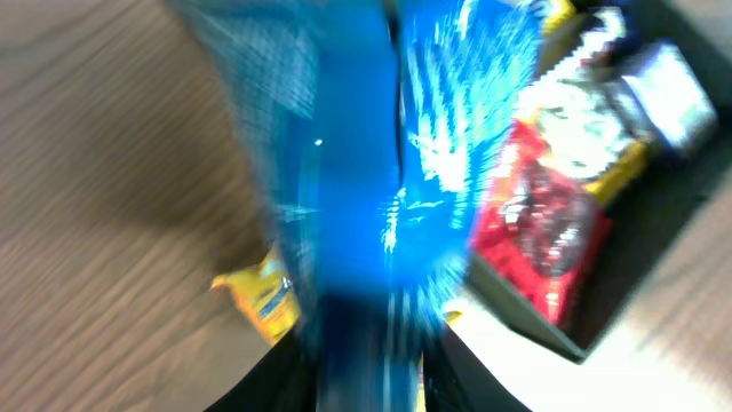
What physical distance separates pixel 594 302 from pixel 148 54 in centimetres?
33.4

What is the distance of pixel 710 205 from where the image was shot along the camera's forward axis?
291 millimetres

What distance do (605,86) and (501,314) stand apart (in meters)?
0.168

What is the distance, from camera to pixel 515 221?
0.748 ft

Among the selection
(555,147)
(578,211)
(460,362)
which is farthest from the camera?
(555,147)

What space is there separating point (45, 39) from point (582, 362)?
0.394 metres

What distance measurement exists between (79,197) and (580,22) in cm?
35.4

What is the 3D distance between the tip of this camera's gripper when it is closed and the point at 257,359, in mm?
185

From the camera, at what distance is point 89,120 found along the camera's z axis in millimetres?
254

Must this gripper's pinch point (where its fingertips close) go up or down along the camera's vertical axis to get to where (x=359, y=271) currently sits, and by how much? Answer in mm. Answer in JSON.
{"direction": "up", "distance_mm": 23}

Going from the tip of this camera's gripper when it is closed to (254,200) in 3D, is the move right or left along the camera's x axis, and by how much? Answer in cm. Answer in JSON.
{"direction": "left", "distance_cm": 7.9}

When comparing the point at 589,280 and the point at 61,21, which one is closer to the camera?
the point at 589,280

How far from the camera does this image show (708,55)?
0.223 meters

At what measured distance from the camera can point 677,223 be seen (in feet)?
0.686

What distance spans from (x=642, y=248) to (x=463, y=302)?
0.114 meters

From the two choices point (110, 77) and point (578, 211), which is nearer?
point (578, 211)

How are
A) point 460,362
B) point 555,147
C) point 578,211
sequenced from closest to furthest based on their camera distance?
point 460,362, point 578,211, point 555,147

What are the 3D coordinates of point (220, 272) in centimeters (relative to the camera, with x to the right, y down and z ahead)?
(-10.2, 4.5, 25.3)

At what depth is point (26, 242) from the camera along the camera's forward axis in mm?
243

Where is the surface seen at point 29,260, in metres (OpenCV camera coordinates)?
(-0.224, 0.036, 0.242)

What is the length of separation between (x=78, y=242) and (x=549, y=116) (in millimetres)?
329

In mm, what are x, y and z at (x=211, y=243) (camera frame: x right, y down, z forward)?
(-109, 25, 254)

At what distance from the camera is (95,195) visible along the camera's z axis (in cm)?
25.0

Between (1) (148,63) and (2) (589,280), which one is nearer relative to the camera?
(2) (589,280)

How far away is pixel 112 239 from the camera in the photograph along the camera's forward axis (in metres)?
0.248

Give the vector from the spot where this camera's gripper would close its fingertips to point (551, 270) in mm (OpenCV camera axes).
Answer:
(108, 4, 121)

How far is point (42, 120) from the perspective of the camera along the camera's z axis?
0.251 m
